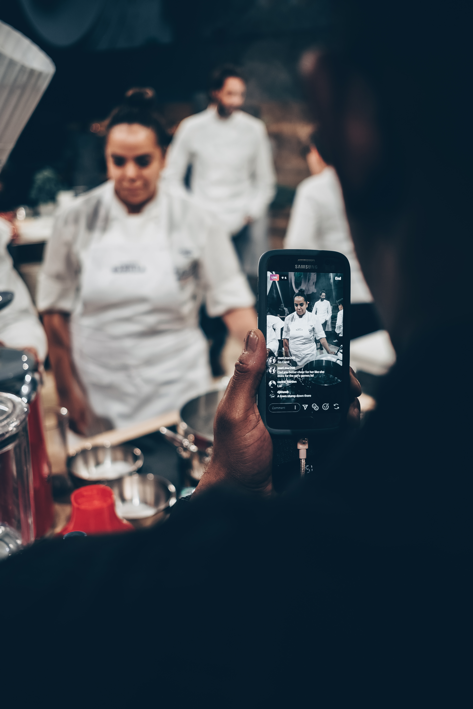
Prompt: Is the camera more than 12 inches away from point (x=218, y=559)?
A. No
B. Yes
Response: B.

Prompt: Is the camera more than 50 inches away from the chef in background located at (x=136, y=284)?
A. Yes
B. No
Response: A.

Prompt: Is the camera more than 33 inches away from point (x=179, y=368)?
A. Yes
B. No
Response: A.

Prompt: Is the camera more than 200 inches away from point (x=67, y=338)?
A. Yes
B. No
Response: B.

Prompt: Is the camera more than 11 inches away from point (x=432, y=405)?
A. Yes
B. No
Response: A.

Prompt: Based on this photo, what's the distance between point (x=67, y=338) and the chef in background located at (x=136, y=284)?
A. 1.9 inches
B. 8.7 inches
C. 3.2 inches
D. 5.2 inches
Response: B.

